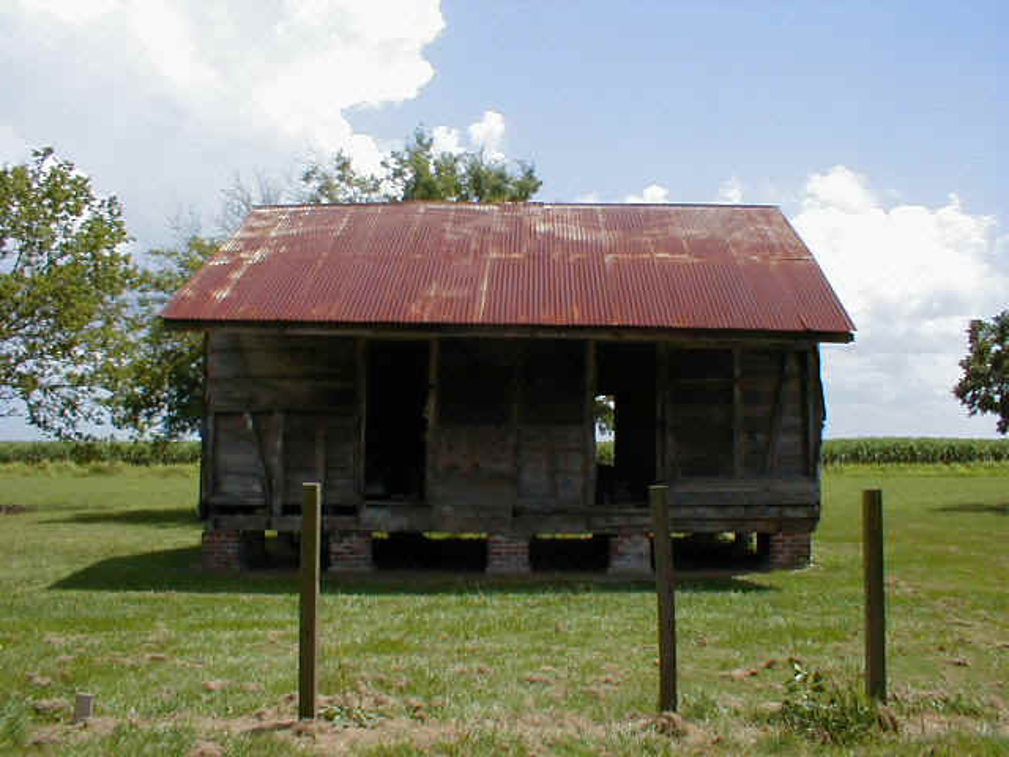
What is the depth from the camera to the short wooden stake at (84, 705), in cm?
603.1
